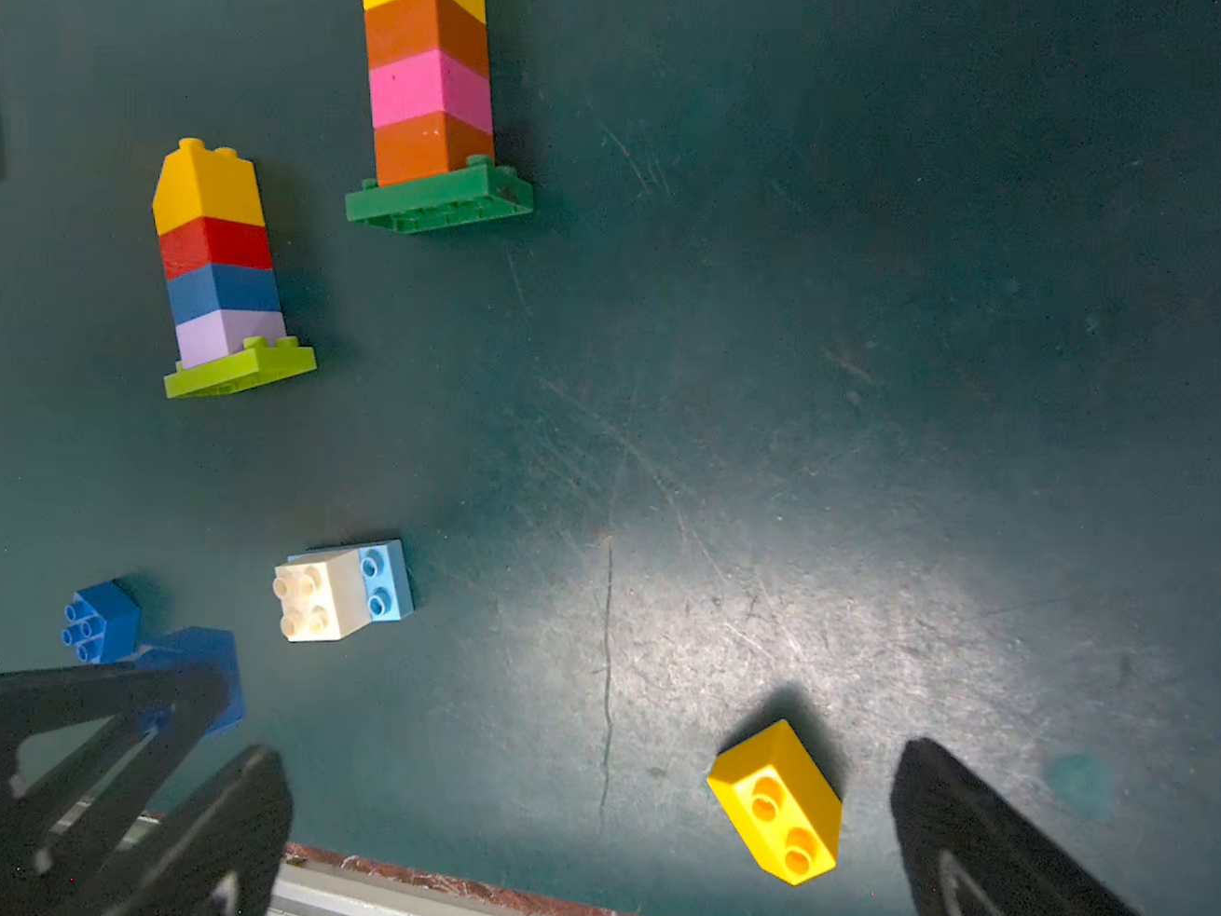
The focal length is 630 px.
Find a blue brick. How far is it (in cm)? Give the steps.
Pixel: (100, 635)
Endpoints: (65, 617), (138, 628)
Apparent size = √((138 − 65)² + (628 − 617)²) = 74 px
Real size ≈ 4.3 cm
Distance from the camera = focal length × real size ÷ apparent size = 630 × 4.3 ÷ 74 = 36.6 cm
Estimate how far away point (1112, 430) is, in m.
0.172
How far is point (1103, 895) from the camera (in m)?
0.072
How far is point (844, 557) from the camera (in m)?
0.204
